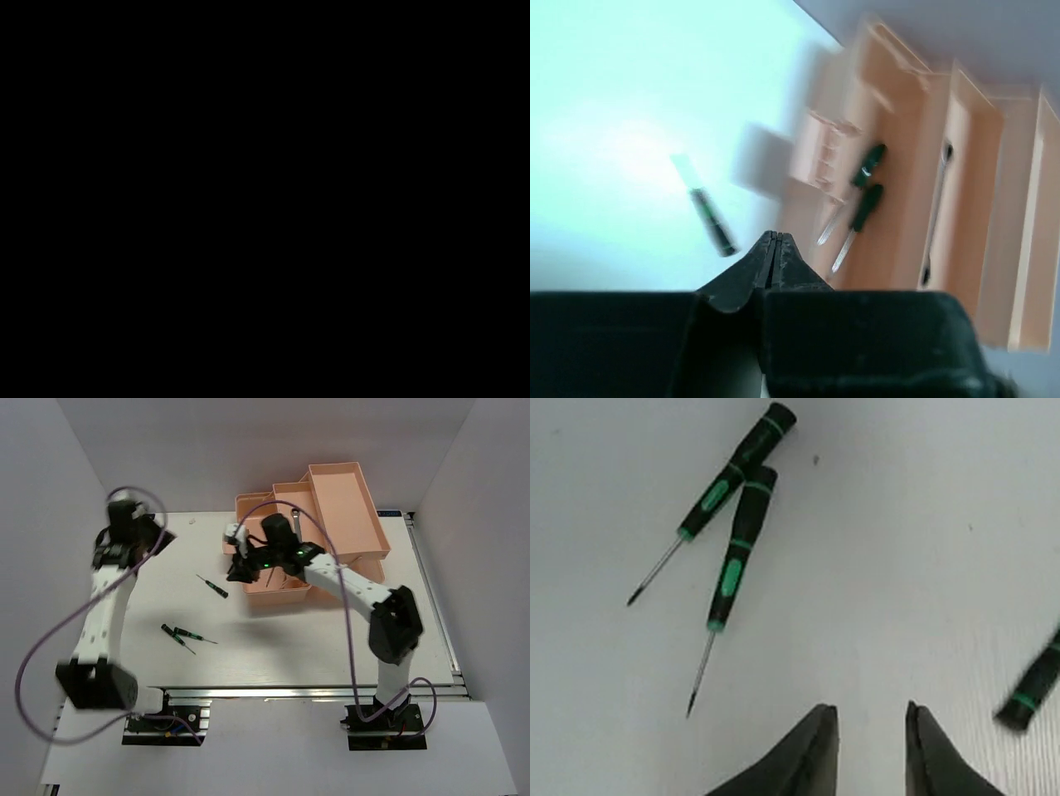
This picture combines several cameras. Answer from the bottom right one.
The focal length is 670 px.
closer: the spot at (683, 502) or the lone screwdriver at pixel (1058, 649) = The lone screwdriver at pixel (1058, 649).
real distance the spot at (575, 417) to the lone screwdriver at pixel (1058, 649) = 32.9 centimetres.
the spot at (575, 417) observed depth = 45.1 centimetres.
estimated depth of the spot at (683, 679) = 37.7 centimetres.
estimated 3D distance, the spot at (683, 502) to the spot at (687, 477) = 1.7 centimetres.
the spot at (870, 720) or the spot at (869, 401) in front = The spot at (870, 720).
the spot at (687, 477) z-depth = 42.1 centimetres.
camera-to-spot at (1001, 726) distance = 33.5 centimetres.
